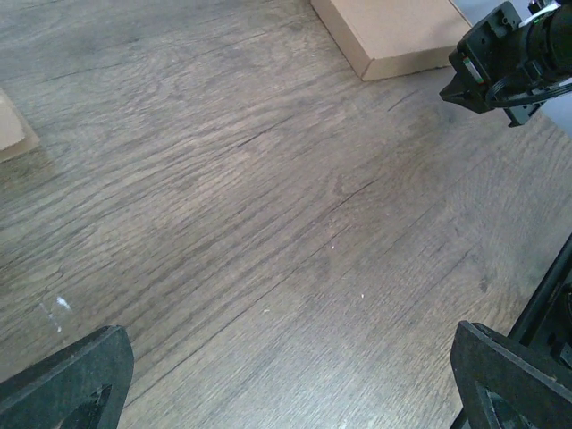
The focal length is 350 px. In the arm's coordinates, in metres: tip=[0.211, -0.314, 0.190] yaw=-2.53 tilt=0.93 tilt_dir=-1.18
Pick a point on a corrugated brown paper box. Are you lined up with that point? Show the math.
Corrugated brown paper box: pixel (388, 37)
Where the gripper would land if lowered straight down: (221, 375)
Gap right in the image ≈ 0.164 m
Gap up in the image ≈ 0.368 m
Image right, in the arm's axes = (cos(yaw), sin(yaw)) = (cos(-2.53), sin(-2.53)) = (-0.819, -0.574)
Image up, in the arm's axes = (-sin(yaw), cos(yaw)) = (0.574, -0.819)
Move = gap right × image right + gap up × image up = 0.164 × (-0.819, -0.574) + 0.368 × (0.574, -0.819) = (0.077, -0.396) m
Target = tip + move = (0.211, -0.314) + (0.077, -0.396) = (0.288, -0.710) m
Length of the move = √(0.077² + (-0.396)²) = 0.403 m
Lined up (within 0.02 m)? 0.403 ≥ 0.02, so no
